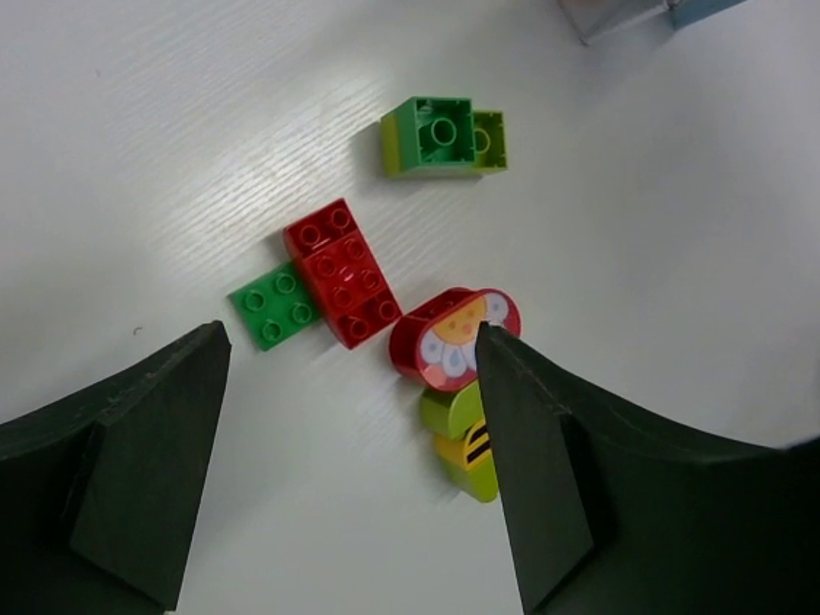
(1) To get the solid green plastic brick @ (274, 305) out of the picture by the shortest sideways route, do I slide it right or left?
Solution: Left
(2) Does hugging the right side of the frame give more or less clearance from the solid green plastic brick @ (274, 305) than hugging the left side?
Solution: More
